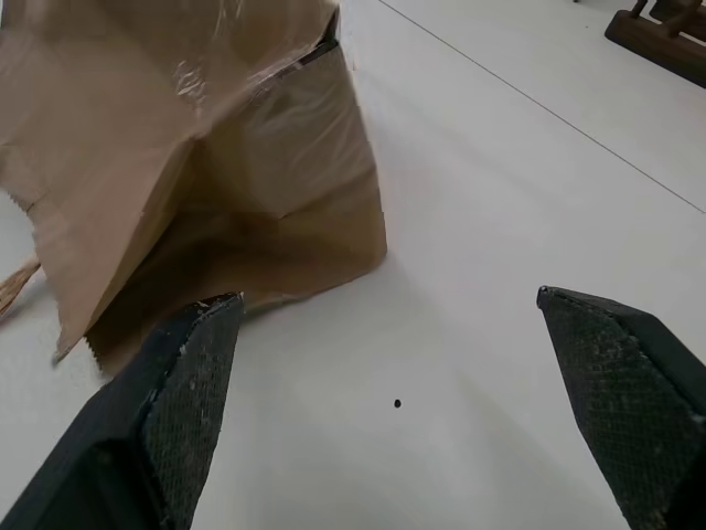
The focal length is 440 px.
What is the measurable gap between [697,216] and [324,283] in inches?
9.98

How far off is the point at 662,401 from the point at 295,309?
0.139 m

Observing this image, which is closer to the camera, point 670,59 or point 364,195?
point 364,195

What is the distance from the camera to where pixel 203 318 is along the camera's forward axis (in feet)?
0.263

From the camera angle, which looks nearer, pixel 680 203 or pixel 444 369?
pixel 444 369

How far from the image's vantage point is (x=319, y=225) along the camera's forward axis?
16.2cm

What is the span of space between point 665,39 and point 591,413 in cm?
45.9

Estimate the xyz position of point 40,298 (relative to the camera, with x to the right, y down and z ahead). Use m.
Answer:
(-0.120, 0.014, 0.167)

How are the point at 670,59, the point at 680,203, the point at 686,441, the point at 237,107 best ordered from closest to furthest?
the point at 686,441, the point at 237,107, the point at 680,203, the point at 670,59

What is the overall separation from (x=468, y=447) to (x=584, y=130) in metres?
0.262

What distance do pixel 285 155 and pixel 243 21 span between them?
38 mm

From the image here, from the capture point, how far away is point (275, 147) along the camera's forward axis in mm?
127

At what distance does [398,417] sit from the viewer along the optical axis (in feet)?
0.527

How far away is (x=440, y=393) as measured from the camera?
0.168 meters

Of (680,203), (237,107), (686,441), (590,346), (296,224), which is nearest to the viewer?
(686,441)

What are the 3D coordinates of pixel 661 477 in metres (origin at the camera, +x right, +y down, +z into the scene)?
(0.046, 0.031, 0.063)

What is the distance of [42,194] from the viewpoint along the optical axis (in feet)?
0.578

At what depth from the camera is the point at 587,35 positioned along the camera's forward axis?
425 millimetres

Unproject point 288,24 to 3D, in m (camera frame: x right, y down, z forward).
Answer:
(-0.016, -0.064, 0.115)

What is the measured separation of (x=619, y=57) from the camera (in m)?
0.406

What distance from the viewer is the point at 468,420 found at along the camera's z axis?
161 millimetres

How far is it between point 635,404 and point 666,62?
465 mm

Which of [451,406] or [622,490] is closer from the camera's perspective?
[622,490]
